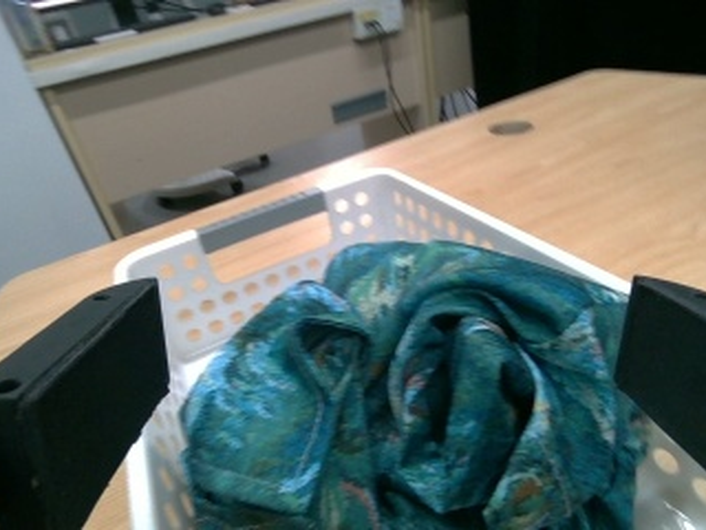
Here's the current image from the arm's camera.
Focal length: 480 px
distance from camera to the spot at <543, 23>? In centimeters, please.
134.9 cm.
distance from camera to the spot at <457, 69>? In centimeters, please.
168.1 cm.
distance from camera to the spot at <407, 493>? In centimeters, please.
13.3 cm.
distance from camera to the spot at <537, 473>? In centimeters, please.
11.4 cm.
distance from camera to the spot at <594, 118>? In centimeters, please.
53.0 cm.
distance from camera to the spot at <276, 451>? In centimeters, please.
12.9 cm.
